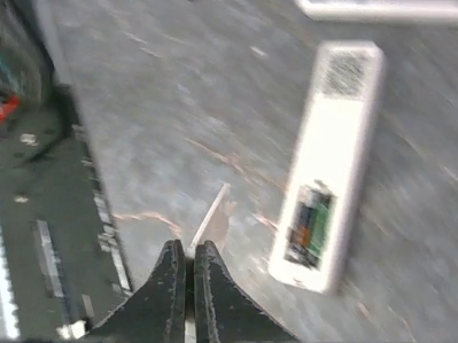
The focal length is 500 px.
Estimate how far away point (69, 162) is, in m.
0.42
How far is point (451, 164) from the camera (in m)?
0.27
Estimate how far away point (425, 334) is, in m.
0.26
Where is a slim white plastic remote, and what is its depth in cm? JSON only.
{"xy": [316, 221], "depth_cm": 28.5}
